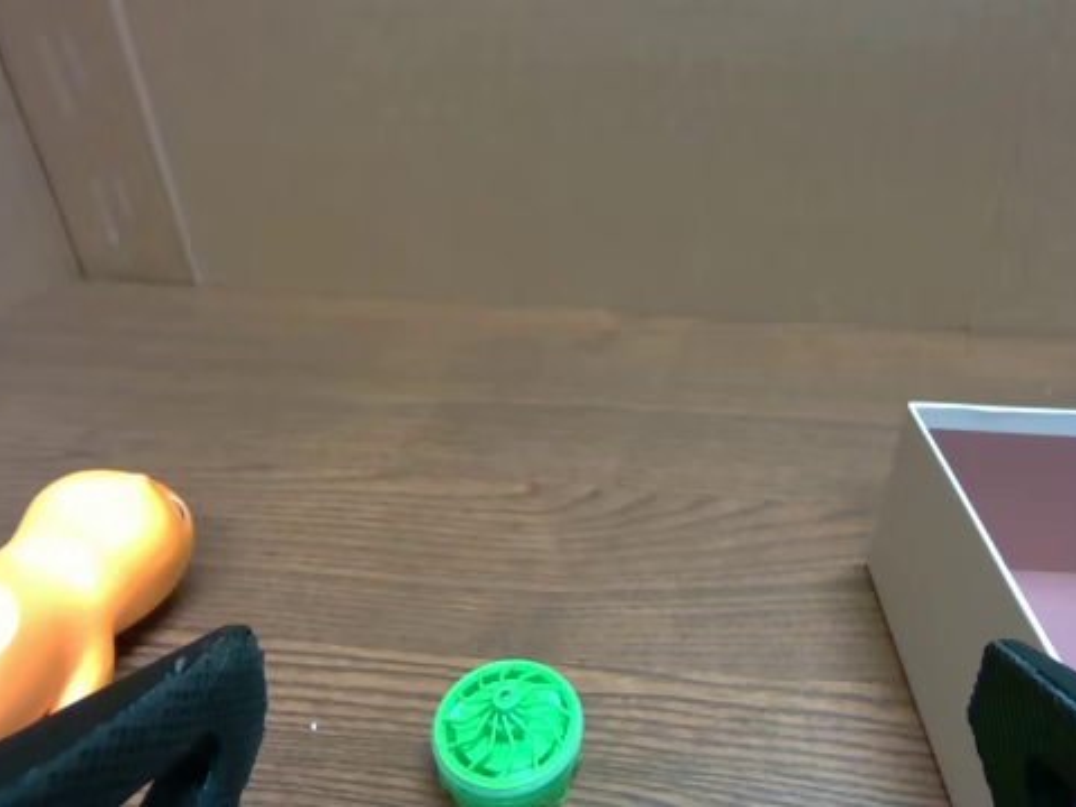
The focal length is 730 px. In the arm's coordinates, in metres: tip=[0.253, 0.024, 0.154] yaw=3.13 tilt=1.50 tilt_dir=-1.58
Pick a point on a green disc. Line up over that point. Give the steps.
Green disc: at (509, 727)
Spot straight below the gripper: below the picture
Gap right in the picture ~ -0.032 m
Gap up in the picture ~ 0.091 m
Picture right, in the arm's axes = (cos(yaw), sin(yaw)) = (cos(3.13), sin(3.13)) = (-1.000, 0.012)
Picture up, in the arm's axes = (-sin(yaw), cos(yaw)) = (-0.012, -1.000)
Move = gap right * picture right + gap up * picture up = -0.032 * (-1.000, 0.012) + 0.091 * (-0.012, -1.000) = (0.031, -0.091) m
Target = tip + move = (0.253, 0.024) + (0.031, -0.091) = (0.284, -0.067) m
Length of the move = sqrt(0.031**2 + (-0.091)**2) = 0.096 m
Lined up before the move (within 0.02 m)? 0.096 >= 0.02, so no
